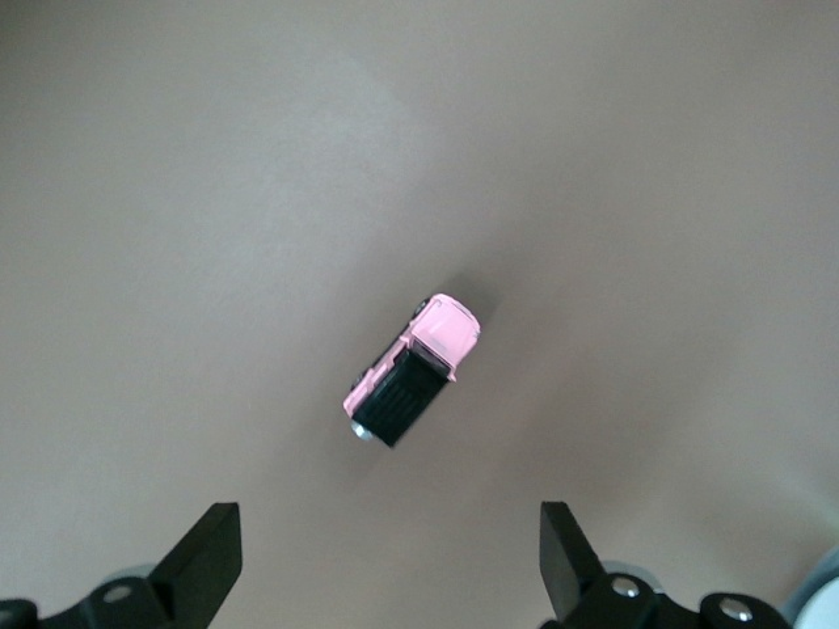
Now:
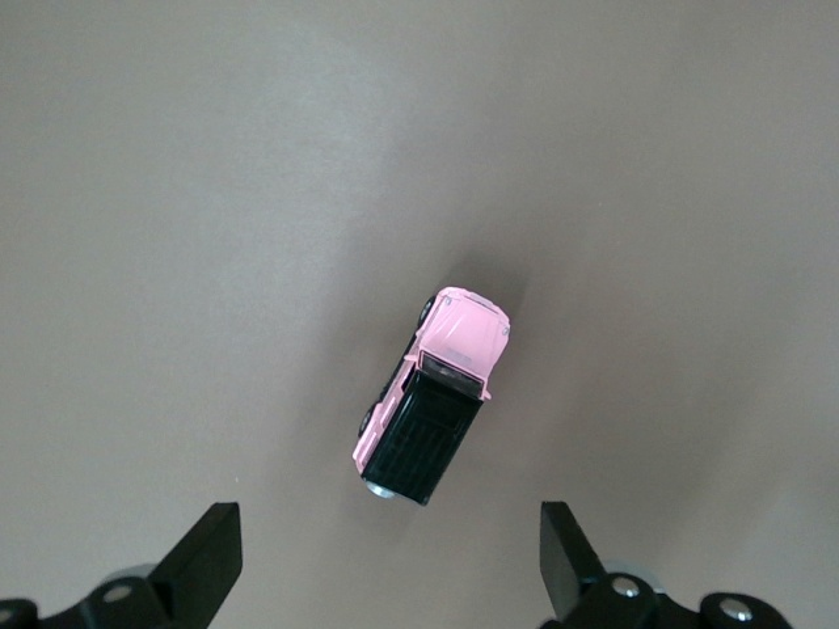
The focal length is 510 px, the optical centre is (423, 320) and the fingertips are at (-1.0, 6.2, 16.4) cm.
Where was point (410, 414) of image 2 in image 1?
[396, 379]
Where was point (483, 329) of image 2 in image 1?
[459, 330]
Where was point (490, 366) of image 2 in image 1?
[460, 357]
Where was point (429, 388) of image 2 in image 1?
[414, 363]
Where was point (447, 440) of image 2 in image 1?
[419, 403]
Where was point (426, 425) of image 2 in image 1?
[406, 389]
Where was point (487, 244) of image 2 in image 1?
[476, 266]
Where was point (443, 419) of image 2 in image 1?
[419, 388]
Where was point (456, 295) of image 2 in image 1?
[445, 301]
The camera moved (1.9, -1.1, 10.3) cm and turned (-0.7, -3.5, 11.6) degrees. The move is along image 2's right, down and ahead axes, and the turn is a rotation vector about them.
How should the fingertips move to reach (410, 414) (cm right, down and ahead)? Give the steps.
Match in image 1: (396, 379)
Lens distortion: small
With the camera's turn undone = (396, 379) rotated by (0.7, 3.5, -11.6) degrees = (439, 374)
Disparity in y = 374 - 414 = -40 px
Pixels from centre = 374 - 320 = 54 px
Depth = (focal length * move down - pixels from centre * move ahead) / disparity = (510 * (-1.1) - 54 * 10.3) / (-40) = (-561 - 556.2) / (-40) = -1117.2 / (-40) = 27.9 cm
Right of the camera = (x - centre x) * depth / focal length = (410 - 423) * 27.9 / 510 = -0.7 cm
Down from the camera = (y - centre y) * depth / focal length = (414 - 320) * 27.9 / 510 = 5.1 cm
Offset = (right, down, depth) - fingertips = (-0.7, 5.1, 27.9) - (-1.0, 6.2, 16.4) = (0.3, -1.1, 11.5) cm
Is that point where the fingertips would close? no
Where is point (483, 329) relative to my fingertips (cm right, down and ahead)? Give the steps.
Match in image 1: (459, 330)
Lens distortion: small
With the camera's turn undone = (459, 330) rotated by (0.7, 3.5, -11.6) degrees = (491, 313)
Disparity in y = 313 - 329 = -16 px
Pixels from centre = 313 - 320 = -7 px
Depth = (focal length * move down - pixels from centre * move ahead) / disparity = (510 * (-1.1) - (-7) * 10.3) / (-16) = (-561 - (-72.1)) / (-16) = -488.9 / (-16) = 30.6 cm
Right of the camera = (x - centre x) * depth / focal length = (483 - 423) * 30.6 / 510 = 3.6 cm
Down from the camera = (y - centre y) * depth / focal length = (329 - 320) * 30.6 / 510 = 0.5 cm
Offset = (right, down, depth) - fingertips = (3.6, 0.5, 30.6) - (-1.0, 6.2, 16.4) = (4.6, -5.7, 14.2) cm
Is that point where the fingertips would close? no
